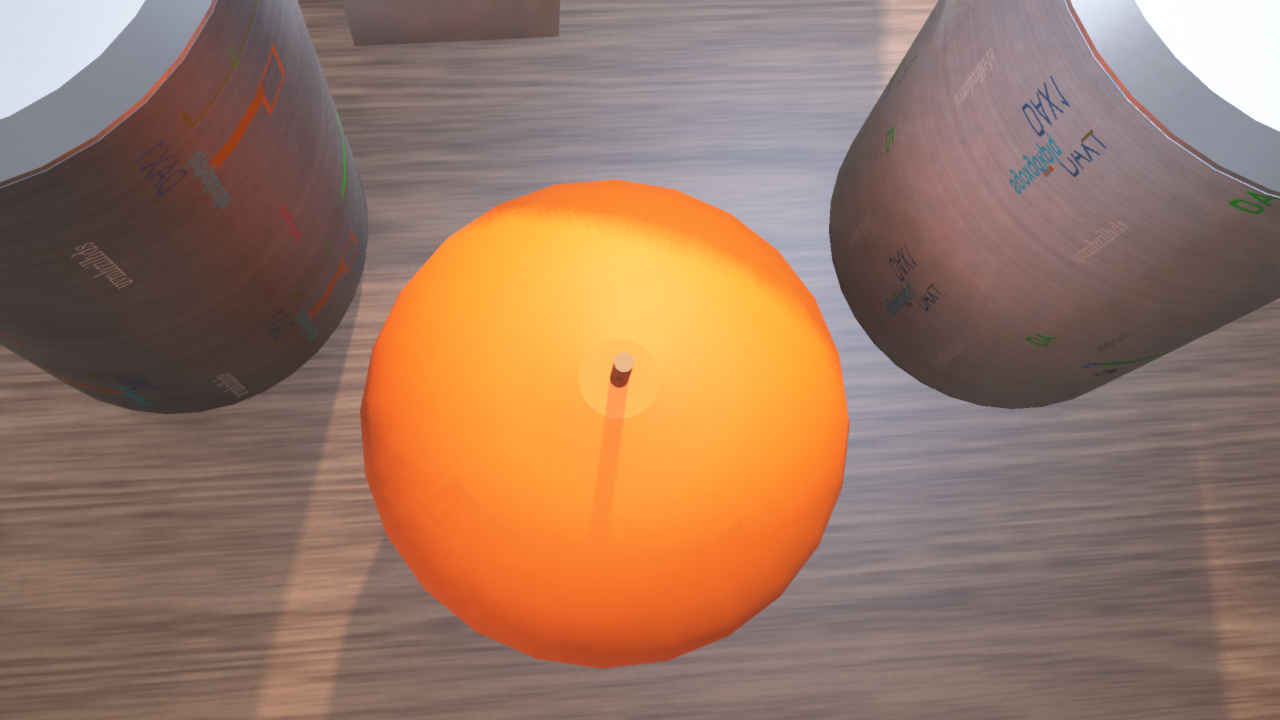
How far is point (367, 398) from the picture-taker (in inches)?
8.06

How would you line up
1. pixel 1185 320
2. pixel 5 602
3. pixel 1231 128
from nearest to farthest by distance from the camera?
1. pixel 1231 128
2. pixel 1185 320
3. pixel 5 602

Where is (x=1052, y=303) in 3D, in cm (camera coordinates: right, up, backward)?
(5.7, 0.8, -19.5)

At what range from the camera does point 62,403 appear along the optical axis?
0.25 meters

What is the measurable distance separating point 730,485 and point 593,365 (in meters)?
0.02

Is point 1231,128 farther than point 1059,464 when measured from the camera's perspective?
No

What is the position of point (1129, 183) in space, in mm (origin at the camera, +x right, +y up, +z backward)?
(55, 20, -157)

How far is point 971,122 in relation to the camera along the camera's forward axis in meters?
0.18

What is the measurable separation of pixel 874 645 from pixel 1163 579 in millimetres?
55

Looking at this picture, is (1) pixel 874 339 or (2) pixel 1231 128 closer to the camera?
(2) pixel 1231 128

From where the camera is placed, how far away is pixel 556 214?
0.20 meters

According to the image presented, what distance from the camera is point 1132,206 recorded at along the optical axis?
161mm

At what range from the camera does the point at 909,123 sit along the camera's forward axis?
0.20 meters

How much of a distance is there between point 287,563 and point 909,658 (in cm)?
11.1

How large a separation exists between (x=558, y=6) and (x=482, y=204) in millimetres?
39

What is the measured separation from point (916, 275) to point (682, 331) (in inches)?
2.00

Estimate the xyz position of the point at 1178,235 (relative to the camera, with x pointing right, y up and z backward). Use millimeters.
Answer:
(62, 14, -161)

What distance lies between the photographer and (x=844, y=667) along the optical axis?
24.7 centimetres

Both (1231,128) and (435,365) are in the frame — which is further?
(435,365)

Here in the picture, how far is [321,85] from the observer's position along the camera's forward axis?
0.654ft

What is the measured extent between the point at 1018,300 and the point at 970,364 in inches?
1.36

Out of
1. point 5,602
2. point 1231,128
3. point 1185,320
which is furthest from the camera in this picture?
point 5,602

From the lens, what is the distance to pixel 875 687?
0.811 ft
